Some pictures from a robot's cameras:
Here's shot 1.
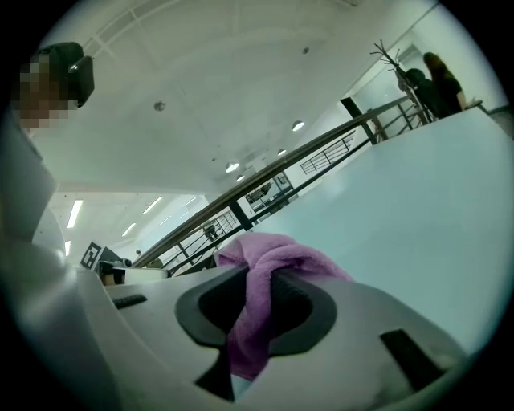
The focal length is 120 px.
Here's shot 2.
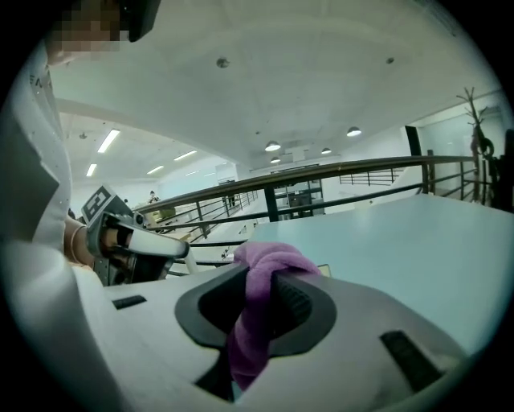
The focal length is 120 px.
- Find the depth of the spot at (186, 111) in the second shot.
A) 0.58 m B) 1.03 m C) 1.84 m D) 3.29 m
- C)
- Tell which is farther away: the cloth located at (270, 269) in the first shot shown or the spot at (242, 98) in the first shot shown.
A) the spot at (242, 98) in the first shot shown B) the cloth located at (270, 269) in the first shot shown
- A)
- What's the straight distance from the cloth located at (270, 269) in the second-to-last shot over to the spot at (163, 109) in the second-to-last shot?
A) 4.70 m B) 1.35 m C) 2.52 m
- C)
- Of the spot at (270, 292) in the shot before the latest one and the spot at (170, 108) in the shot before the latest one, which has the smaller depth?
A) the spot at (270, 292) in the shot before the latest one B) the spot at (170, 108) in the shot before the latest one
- A)
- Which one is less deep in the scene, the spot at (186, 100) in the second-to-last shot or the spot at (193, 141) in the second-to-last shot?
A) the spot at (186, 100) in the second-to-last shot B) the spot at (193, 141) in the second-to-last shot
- A)
